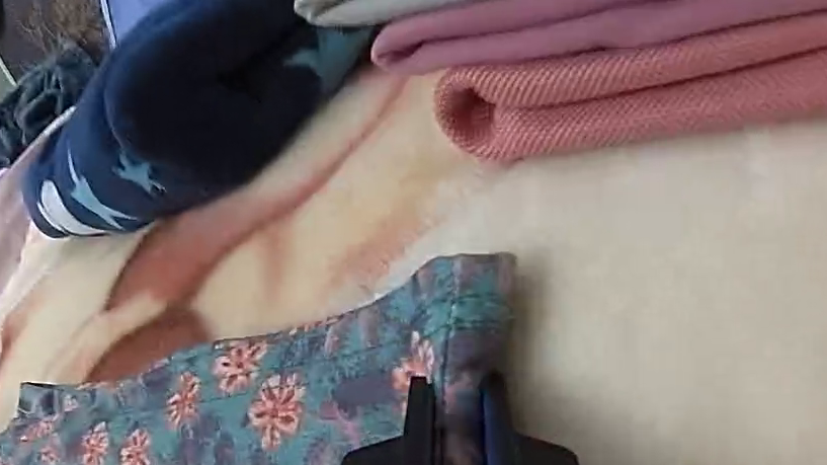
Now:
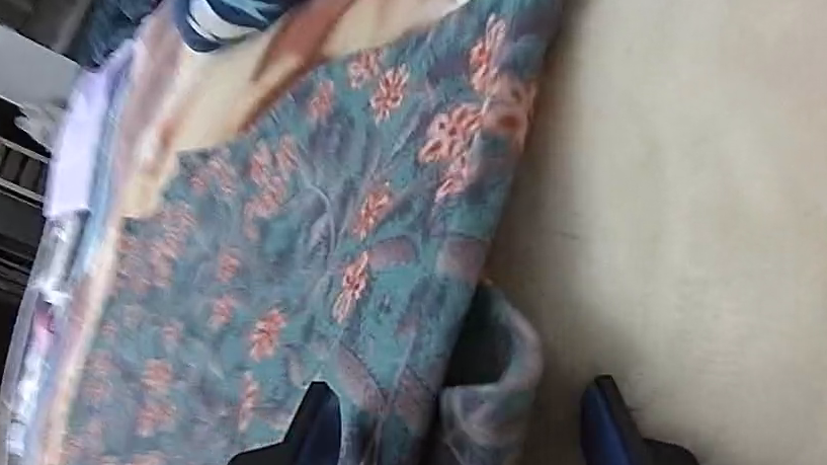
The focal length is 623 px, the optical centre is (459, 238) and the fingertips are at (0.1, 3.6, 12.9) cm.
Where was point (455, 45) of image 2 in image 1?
[368, 361]
